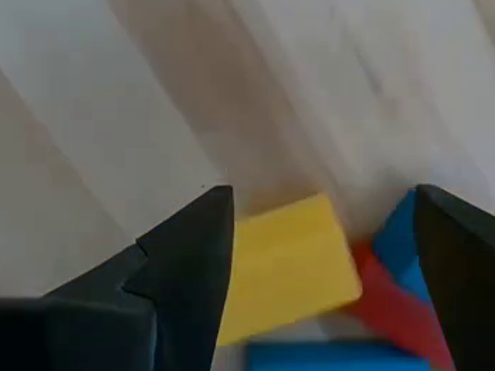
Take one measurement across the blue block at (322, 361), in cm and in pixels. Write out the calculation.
True size ≈ 7.2 cm
Opposite edges: (247, 361), (425, 361)
Apparent size = 425 - 247 = 178 px
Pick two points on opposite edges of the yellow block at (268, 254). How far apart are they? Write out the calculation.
True size ≈ 3.8 cm
Opposite edges: (256, 217), (292, 322)
Apparent size = √((292 - 256)² + (322 - 217)²) = 111 px
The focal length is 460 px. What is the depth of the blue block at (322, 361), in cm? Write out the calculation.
Distance = focal length · true size / apparent size = 460 · 7.2 / 178 = 18.6 cm
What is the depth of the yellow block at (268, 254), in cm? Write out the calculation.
Distance = focal length · true size / apparent size = 460 · 3.8 / 111 = 15.7 cm
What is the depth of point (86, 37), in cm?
15.2
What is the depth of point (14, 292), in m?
0.175
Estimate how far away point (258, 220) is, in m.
0.170
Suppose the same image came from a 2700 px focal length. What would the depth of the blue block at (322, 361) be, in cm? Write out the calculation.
Distance = focal length · true size / apparent size = 2700 · 7.2 / 178 = 109.2 cm
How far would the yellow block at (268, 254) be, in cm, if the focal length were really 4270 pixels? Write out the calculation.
Distance = focal length · true size / apparent size = 4270 · 3.8 / 111 = 146.2 cm
